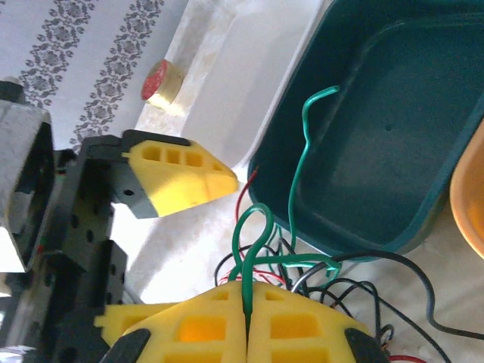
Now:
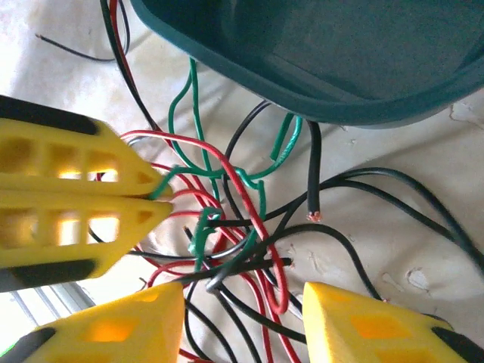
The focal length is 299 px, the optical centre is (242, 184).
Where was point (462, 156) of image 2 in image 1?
[433, 272]
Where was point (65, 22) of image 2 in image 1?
hidden
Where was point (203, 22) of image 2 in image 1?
[282, 198]
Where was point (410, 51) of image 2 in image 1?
[396, 215]
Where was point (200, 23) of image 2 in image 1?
[281, 198]
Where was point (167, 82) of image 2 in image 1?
[260, 226]
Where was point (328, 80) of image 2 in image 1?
[355, 229]
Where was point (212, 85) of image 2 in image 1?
hidden
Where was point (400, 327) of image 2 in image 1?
on the gripper
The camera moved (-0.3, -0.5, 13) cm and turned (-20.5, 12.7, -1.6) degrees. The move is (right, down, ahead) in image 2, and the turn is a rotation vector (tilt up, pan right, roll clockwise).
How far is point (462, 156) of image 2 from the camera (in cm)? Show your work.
Same point in image 1: (433, 272)
Lens distortion: small
With the camera's turn undone = (433, 272) rotated by (20.5, -12.7, 1.6) degrees = (344, 163)
Disparity in x = 344 - 462 = -118 px
Pixels from centre = 344 - 242 = 102 px
Depth = (focal length × move right - pixels from centre × move ahead) / disparity = (299 × (-0.3) - 102 × 13) / (-118) = (-89.7 - 1326) / (-118) = -1415.7 / (-118) = 12.0 cm
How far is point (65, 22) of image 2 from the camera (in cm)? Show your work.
Same point in image 1: hidden, so can't triangulate
Estimated depth ≈ 27.7 cm
